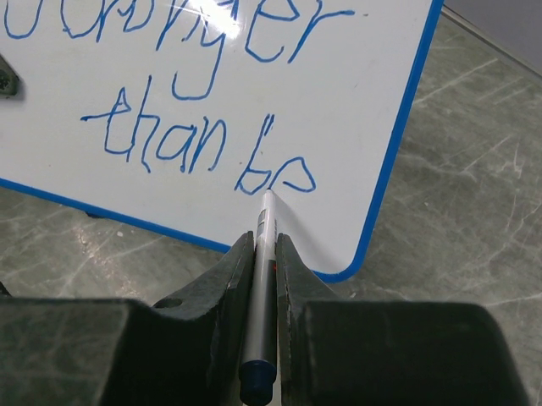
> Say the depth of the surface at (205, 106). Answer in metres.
Its depth is about 0.211 metres.
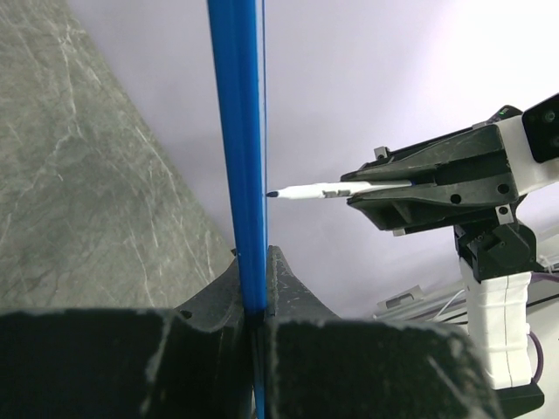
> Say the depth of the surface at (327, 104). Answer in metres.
Its depth is about 0.618 metres.
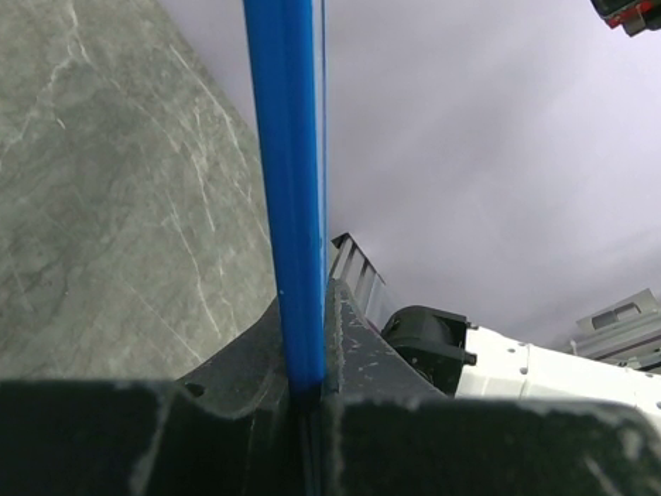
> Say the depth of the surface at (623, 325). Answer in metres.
Its depth is about 0.724 metres.
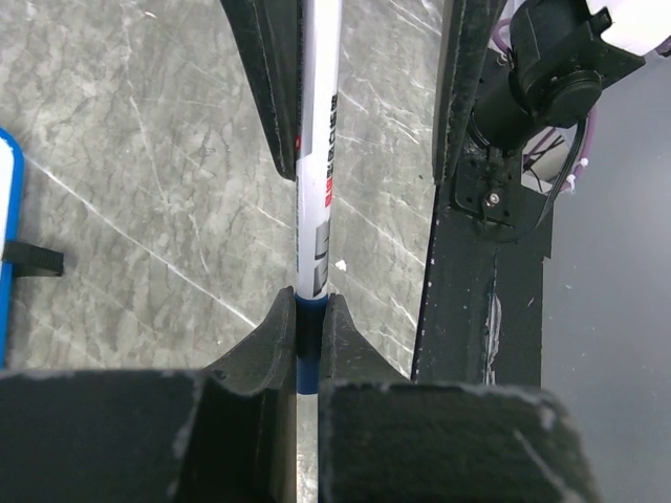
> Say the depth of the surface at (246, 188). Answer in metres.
Its depth is about 0.321 metres.
